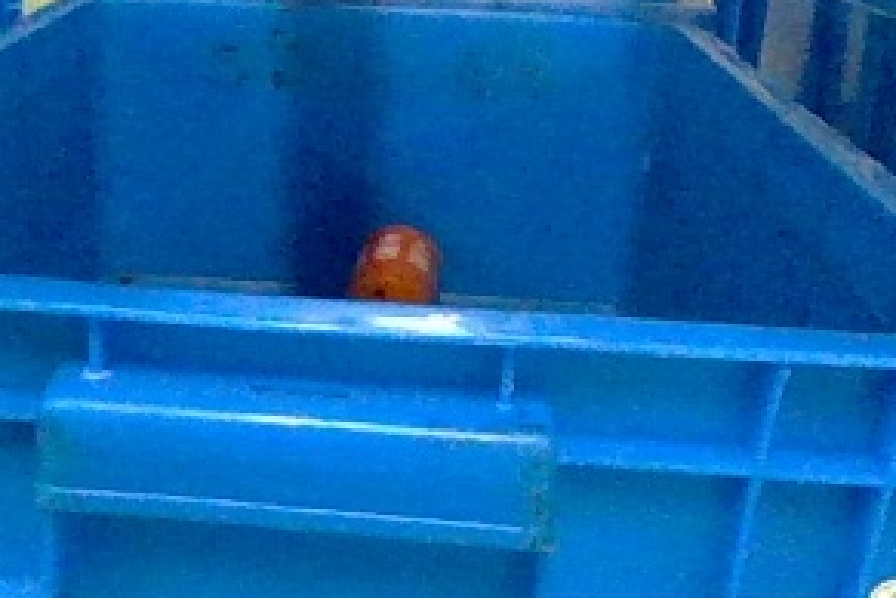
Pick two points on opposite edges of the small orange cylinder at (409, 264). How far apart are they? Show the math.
Actual size ≈ 4.3 cm
Edges: (358, 259), (438, 268)
Size in pixels = √((438 - 358)² + (268 - 259)²) = 81 px
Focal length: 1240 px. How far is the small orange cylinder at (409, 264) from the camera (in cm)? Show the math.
Distance from the camera = focal length · actual size / size in pixels = 1240 · 4.3 / 81 = 65.8 cm
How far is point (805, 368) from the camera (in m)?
0.246
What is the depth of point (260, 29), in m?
0.660
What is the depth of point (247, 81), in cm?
66.9
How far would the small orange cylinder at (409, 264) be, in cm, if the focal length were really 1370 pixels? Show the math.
Distance from the camera = focal length · actual size / size in pixels = 1370 · 4.3 / 81 = 72.7 cm
